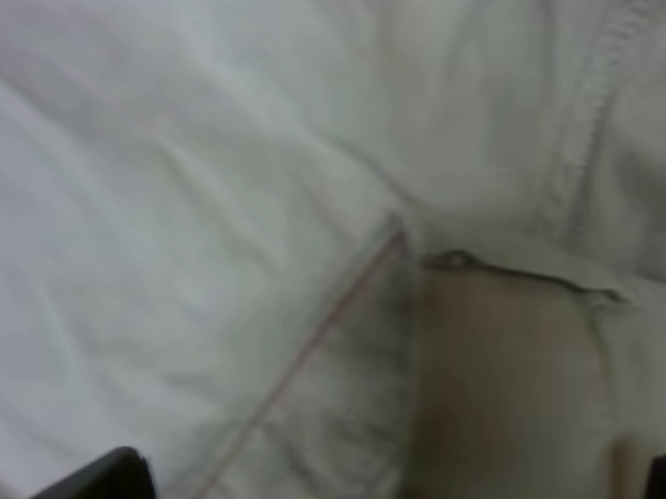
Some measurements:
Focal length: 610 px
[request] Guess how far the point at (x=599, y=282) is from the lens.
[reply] ~16.0 cm
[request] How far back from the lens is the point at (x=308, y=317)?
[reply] ~17.6 cm
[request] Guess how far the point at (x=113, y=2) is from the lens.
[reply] ~20.3 cm
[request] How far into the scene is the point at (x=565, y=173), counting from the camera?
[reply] ~16.6 cm
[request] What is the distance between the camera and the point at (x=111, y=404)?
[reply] ~18.6 cm
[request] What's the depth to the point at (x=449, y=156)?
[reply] ~17.3 cm
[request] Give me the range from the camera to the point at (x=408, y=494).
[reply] ~16.4 cm
